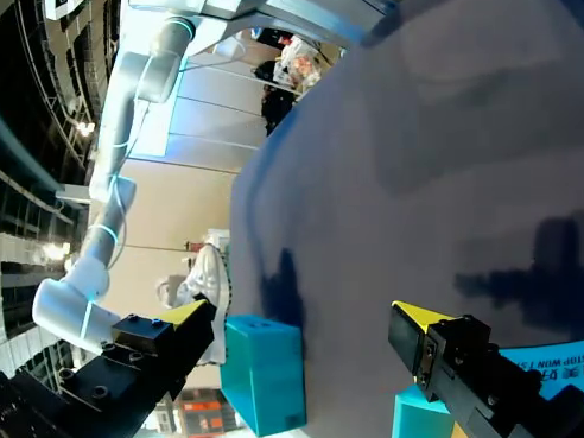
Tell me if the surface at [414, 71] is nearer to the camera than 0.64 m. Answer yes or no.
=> yes
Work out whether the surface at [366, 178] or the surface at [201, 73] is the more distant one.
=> The surface at [201, 73] is more distant.
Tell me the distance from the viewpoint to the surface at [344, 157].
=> The depth is 0.502 m.
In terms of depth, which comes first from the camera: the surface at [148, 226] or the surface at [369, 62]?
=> The nearer one is the surface at [369, 62].
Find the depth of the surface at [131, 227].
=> Looks like 2.000 m.
